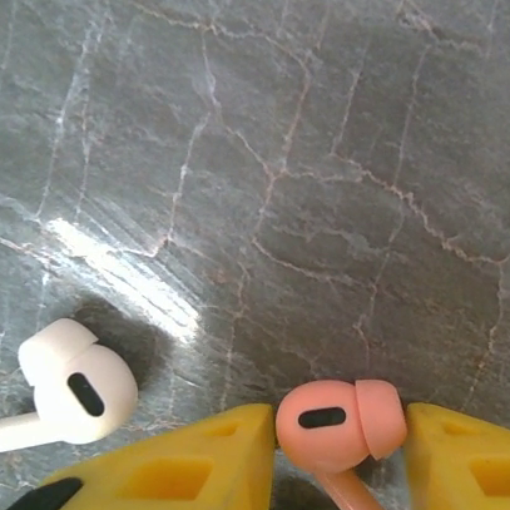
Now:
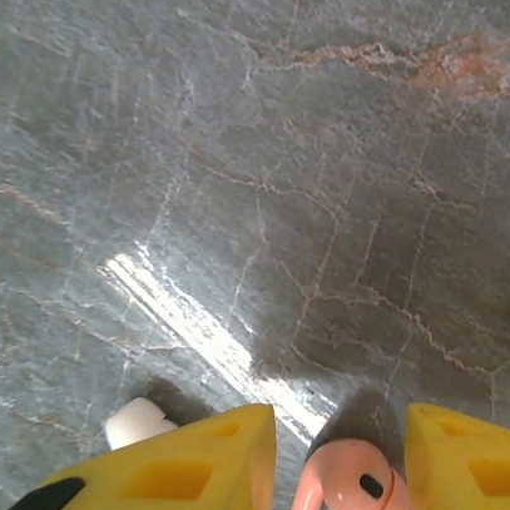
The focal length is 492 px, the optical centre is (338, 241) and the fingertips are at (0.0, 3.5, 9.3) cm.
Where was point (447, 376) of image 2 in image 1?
[447, 270]
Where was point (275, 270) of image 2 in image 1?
[229, 142]
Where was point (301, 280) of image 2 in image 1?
[263, 153]
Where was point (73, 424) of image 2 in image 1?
out of view
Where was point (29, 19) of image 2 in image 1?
out of view
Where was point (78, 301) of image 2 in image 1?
out of view
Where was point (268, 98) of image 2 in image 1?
out of view
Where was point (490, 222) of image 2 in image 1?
[499, 66]
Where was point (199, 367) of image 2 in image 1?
[140, 277]
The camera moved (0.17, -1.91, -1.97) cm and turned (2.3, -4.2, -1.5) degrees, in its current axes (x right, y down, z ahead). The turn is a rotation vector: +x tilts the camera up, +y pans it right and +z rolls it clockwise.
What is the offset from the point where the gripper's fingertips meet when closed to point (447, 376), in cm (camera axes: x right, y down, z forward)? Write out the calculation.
Match in image 1: (447, 270)
Lens distortion: small
Without the rotation = (447, 270) rotated by (-2.3, 4.2, 1.5) degrees = (485, 294)
Disparity in y = 294 - 376 = -82 px
Pixels from centre = 294 - 241 = 53 px
Depth = (focal length × move down - pixels from centre × move ahead) / disparity = (492 × (-1.91) - 53 × (-1.97)) / (-82) = (-939.72 - (-104.41)) / (-82) = -835.31 / (-82) = 10.2 cm
Right of the camera = (x - centre x) × depth / focal length = (447 - 338) × 10.2 / 492 = 2.3 cm
Down from the camera = (y - centre y) × depth / focal length = (376 - 241) × 10.2 / 492 = 2.8 cm
Offset = (right, down, depth) - fingertips = (2.3, 2.8, 10.2) - (0.0, 3.5, 9.3) = (2.3, -0.7, 0.9) cm
Between the fingers? maybe
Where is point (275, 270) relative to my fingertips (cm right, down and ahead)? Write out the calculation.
Match in image 1: (229, 142)
Lens distortion: small
Without the rotation = (229, 142) rotated by (-2.3, 4.2, 1.5) degrees = (269, 161)
Disparity in y = 161 - 270 = -109 px
Pixels from centre = 161 - 241 = -80 px
Depth = (focal length × move down - pixels from centre × move ahead) / disparity = (492 × (-1.91) - (-80) × (-1.97)) / (-109) = (-939.72 - 157.6) / (-109) = -1097.32 / (-109) = 10.1 cm
Right of the camera = (x - centre x) × depth / focal length = (275 - 338) × 10.1 / 492 = -1.3 cm
Down from the camera = (y - centre y) × depth / focal length = (270 - 241) × 10.1 / 492 = 0.6 cm
Offset = (right, down, depth) - fingertips = (-1.3, 0.6, 10.1) - (0.0, 3.5, 9.3) = (-1.3, -2.9, 0.8) cm
Between the fingers? no
